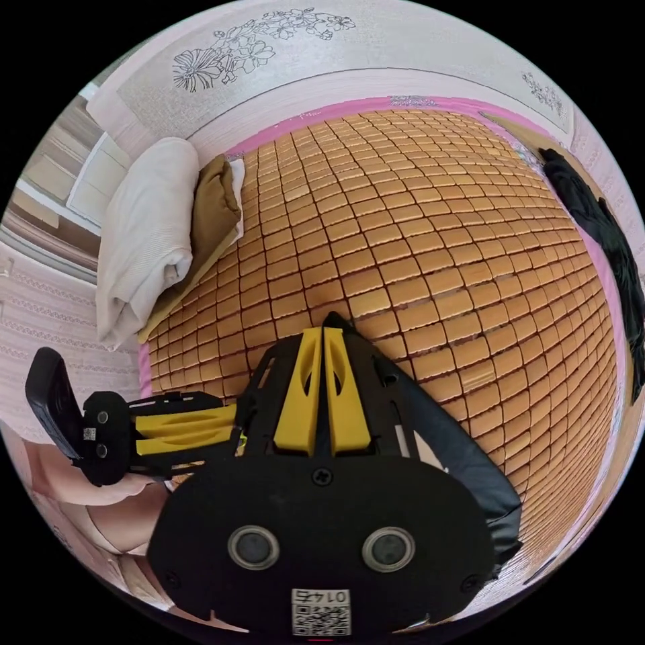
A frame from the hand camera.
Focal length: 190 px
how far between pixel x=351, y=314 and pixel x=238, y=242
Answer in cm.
15.9 cm
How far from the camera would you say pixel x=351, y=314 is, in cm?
14.3 cm
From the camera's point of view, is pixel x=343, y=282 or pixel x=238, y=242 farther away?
Pixel x=238, y=242
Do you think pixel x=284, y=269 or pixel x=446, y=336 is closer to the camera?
Pixel x=446, y=336
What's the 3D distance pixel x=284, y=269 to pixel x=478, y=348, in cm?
17.5 cm
